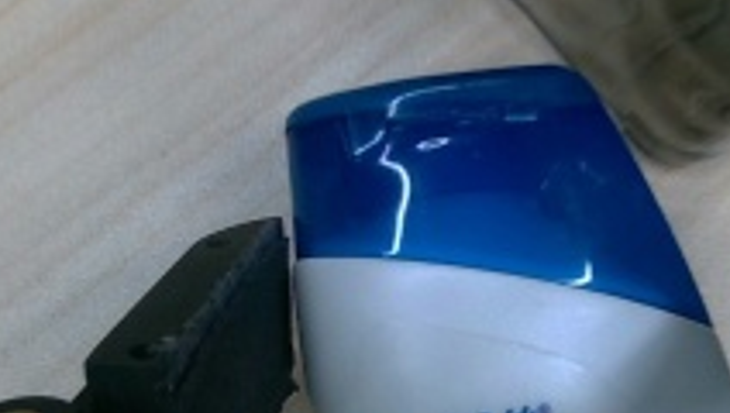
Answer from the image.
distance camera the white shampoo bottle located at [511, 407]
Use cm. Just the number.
7.7
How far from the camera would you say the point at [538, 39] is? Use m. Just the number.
0.125
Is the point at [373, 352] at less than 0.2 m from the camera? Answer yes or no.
yes
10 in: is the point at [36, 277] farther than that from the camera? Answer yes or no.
no
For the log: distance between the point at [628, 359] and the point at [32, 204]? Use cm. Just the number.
9.8
